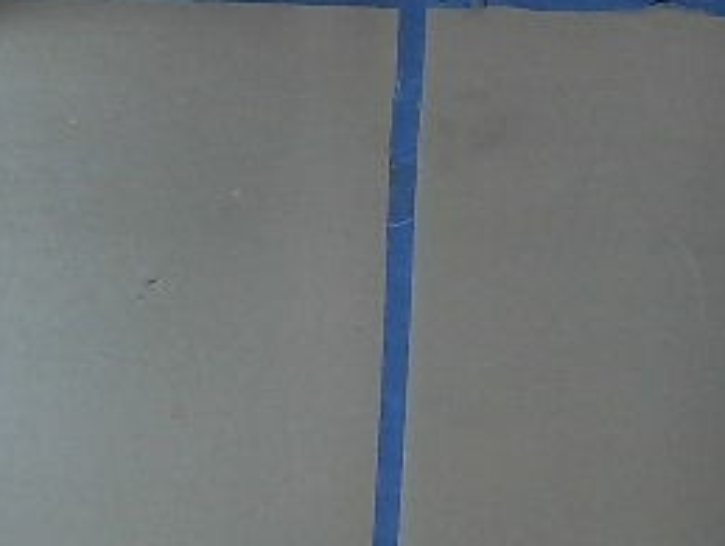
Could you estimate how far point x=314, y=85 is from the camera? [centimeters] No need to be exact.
48
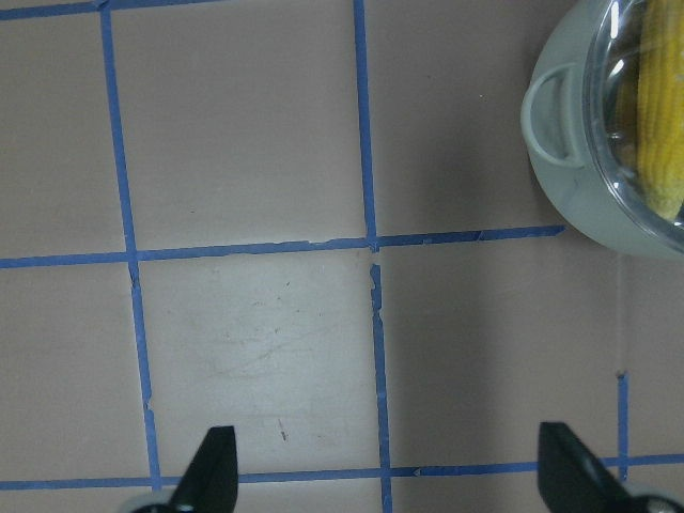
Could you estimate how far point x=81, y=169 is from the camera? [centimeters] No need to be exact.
48
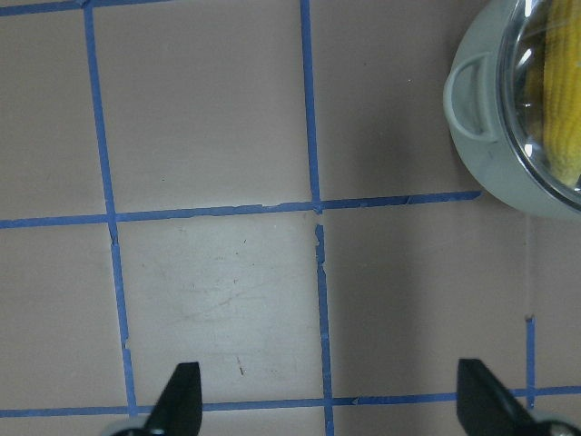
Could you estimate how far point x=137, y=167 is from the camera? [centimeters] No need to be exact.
48
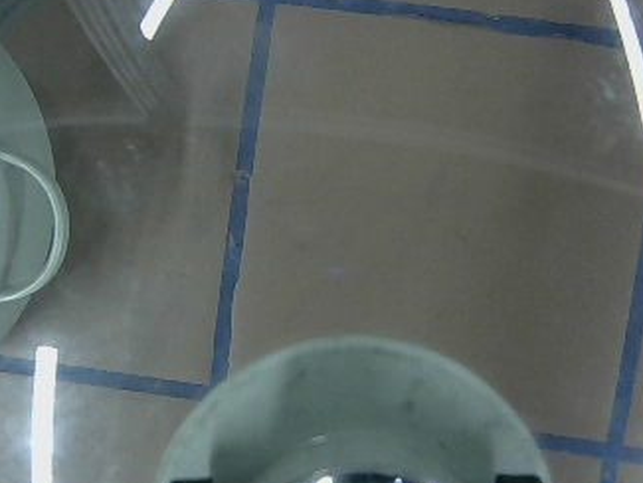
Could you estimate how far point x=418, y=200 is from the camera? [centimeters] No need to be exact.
53
